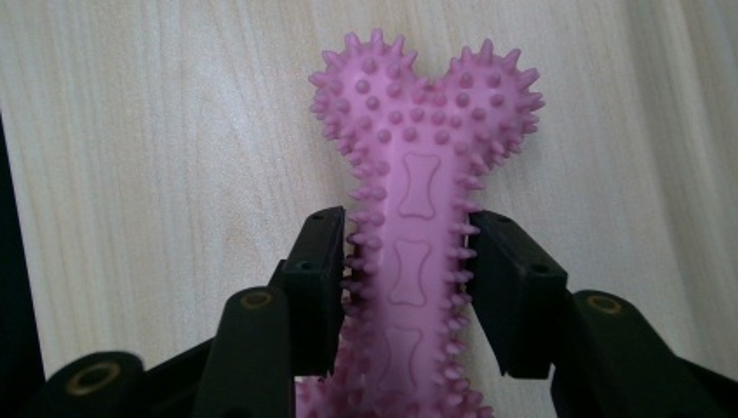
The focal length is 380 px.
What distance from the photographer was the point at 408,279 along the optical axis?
0.077 meters

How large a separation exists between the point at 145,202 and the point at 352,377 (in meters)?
0.089

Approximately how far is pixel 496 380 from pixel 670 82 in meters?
0.105

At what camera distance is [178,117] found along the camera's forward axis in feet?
0.398

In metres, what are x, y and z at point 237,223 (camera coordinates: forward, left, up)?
(0.120, 0.041, -0.005)

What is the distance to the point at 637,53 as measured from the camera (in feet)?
0.382

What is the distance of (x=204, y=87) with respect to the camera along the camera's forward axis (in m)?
0.121

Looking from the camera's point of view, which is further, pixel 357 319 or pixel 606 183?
pixel 606 183

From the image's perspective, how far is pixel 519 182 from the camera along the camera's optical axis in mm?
117

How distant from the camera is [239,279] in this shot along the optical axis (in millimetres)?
119

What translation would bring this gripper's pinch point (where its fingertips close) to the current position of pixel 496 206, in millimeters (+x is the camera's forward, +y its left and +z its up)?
(5, -31, 7)

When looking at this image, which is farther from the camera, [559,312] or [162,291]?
[162,291]

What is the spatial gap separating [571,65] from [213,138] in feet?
0.379

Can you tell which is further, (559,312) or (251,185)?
(251,185)

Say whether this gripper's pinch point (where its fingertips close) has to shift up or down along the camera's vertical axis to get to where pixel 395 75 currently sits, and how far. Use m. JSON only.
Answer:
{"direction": "up", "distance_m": 0.035}

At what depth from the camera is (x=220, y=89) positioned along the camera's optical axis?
121mm

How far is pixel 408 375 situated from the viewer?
0.245 feet

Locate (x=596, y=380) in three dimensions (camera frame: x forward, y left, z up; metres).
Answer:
(0.053, -0.032, -0.024)

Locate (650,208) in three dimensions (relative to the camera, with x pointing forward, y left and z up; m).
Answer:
(0.115, -0.086, 0.000)

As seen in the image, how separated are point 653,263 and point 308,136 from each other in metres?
0.113

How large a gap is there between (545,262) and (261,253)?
3.26 inches

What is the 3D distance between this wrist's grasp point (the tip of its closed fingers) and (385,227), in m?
0.034

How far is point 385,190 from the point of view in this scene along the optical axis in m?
0.079

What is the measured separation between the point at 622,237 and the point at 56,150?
182mm

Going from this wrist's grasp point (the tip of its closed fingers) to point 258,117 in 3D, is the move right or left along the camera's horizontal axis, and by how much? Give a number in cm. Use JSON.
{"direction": "left", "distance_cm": 4.4}
